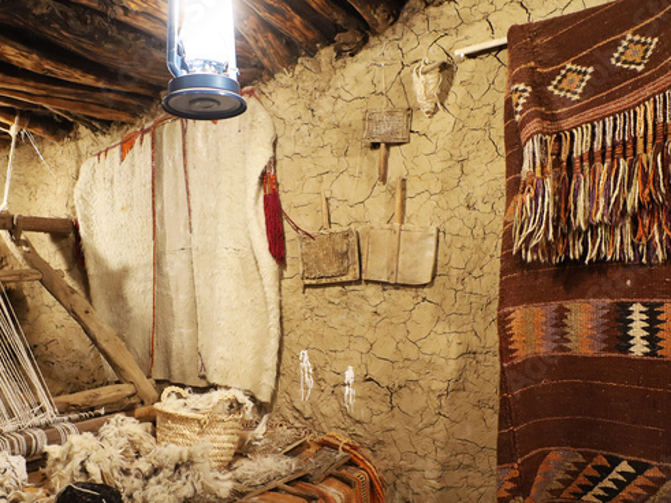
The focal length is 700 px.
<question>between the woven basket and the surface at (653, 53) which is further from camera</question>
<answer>woven basket</answer>
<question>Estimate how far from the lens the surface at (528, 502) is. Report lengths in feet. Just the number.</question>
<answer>6.1</answer>
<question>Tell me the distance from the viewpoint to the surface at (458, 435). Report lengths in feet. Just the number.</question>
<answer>6.8</answer>
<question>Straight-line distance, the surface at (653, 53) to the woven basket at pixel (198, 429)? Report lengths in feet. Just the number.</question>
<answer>5.1</answer>
